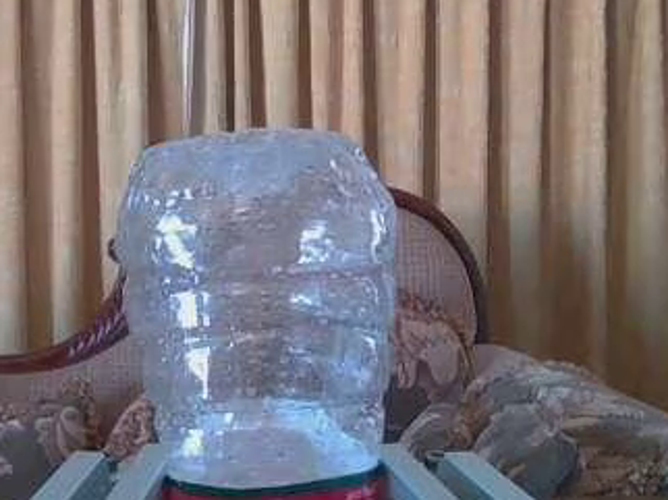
Please report the distance between the lens and point (467, 169). Answer: 248 cm from the camera.
Need depth of point (442, 3) from the camera. Answer: Roughly 246 cm.
Not the pixel distance, the real one: how far is point (467, 169) from point (451, 135)? Answer: It's about 11 cm.
Next: point (110, 368) or point (557, 17), which is closer to the camera? Answer: The nearer one is point (110, 368).
How far off is point (623, 198) from whoever took this picture? Answer: Around 258 cm.
Estimate the true distance between point (557, 17) and point (110, 368). Answer: approx 169 cm
